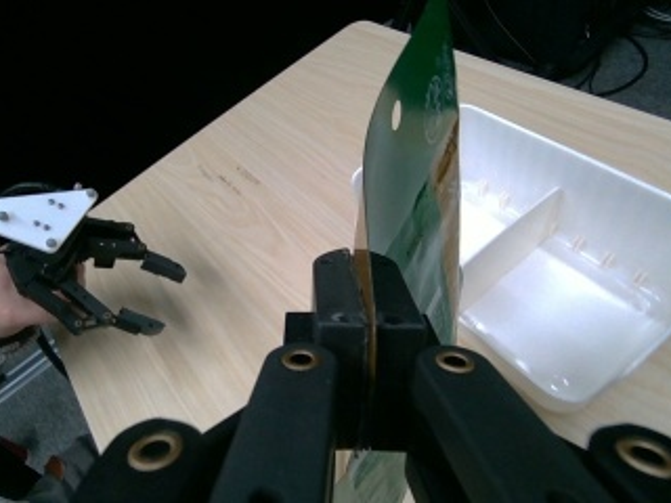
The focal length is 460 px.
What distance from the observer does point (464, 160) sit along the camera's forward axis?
17.64 inches

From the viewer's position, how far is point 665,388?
1.065 ft

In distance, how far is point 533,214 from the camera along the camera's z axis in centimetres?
36.6

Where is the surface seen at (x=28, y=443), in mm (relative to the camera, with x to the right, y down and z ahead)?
(-793, 496, 1112)

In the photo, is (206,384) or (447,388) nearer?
(447,388)

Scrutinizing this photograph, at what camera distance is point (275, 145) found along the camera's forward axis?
57.8 cm

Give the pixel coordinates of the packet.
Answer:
(418, 179)

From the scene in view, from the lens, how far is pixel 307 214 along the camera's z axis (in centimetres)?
49.5

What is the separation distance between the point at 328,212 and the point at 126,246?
0.205 meters

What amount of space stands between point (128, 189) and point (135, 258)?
0.238 meters

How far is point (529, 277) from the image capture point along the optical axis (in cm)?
39.3

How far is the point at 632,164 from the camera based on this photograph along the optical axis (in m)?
0.439

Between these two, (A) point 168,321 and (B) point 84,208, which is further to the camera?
(A) point 168,321

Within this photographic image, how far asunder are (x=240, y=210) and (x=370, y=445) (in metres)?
0.466

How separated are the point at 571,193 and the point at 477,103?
0.212 m

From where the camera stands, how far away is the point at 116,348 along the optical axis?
452mm

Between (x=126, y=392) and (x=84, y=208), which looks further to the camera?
(x=126, y=392)

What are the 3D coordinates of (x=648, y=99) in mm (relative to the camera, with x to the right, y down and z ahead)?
(869, -423, 1320)
